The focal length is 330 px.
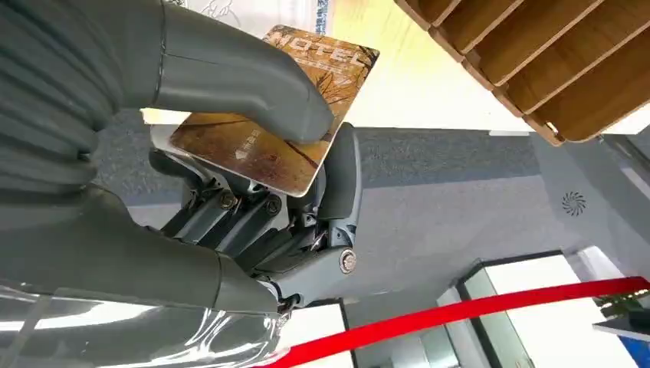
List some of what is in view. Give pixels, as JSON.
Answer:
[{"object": "card", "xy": [268, 130]}]

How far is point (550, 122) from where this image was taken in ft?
0.677
